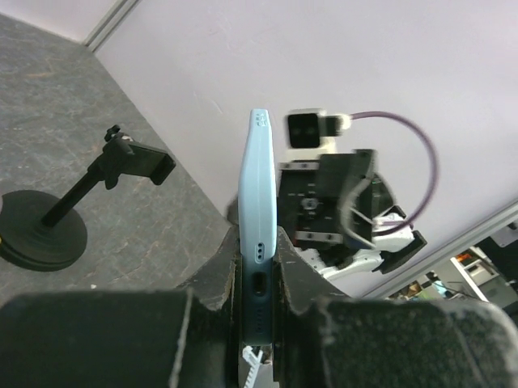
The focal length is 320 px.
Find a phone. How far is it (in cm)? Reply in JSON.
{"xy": [256, 191], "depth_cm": 10.8}
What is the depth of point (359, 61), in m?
0.759
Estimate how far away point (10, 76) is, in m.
0.524
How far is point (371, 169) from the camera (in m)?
0.304
